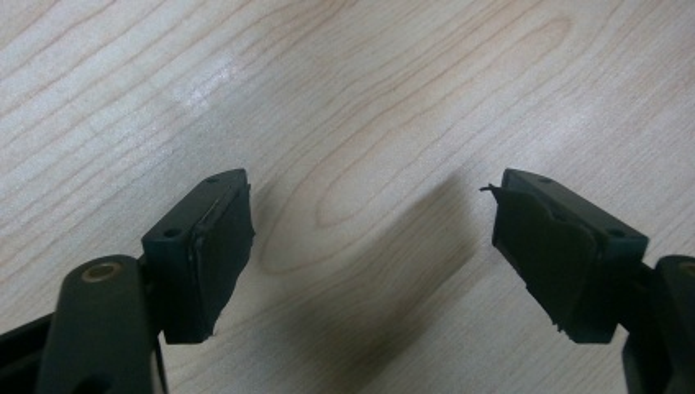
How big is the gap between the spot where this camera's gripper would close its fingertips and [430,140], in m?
0.03

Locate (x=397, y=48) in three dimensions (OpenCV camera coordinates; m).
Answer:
(0.016, -0.047, 0.111)

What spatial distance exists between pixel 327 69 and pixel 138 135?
0.06 meters

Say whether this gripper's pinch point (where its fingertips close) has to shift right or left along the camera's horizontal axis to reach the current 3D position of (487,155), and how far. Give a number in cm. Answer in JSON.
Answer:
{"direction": "right", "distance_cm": 3.5}

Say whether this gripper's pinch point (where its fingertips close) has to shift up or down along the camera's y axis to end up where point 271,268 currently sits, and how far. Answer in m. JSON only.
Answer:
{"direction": "down", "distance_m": 0.020}

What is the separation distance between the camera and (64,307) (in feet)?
0.19

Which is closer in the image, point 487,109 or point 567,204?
point 567,204

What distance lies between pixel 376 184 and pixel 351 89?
3.0 cm

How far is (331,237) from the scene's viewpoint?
0.358 ft

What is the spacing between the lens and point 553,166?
0.12m

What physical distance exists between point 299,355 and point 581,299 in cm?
7.7

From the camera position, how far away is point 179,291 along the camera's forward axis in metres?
0.07

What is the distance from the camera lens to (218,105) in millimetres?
107

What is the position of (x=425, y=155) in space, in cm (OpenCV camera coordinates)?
(2.4, -1.3, 11.1)

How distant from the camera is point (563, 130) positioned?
0.378ft

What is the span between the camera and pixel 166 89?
10.6 centimetres

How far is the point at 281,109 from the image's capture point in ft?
0.36

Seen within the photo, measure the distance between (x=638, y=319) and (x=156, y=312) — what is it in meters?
0.09

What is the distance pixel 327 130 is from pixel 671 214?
0.12 meters

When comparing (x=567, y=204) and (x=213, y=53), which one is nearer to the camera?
(x=567, y=204)

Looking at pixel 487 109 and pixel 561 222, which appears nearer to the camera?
pixel 561 222

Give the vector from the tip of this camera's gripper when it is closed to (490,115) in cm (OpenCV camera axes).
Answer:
(3.6, -2.8, 0.2)

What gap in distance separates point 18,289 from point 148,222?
1.61 inches

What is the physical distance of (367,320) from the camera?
110 mm

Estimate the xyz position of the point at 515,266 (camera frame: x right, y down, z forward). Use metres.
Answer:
(0.042, 0.017, 0.088)
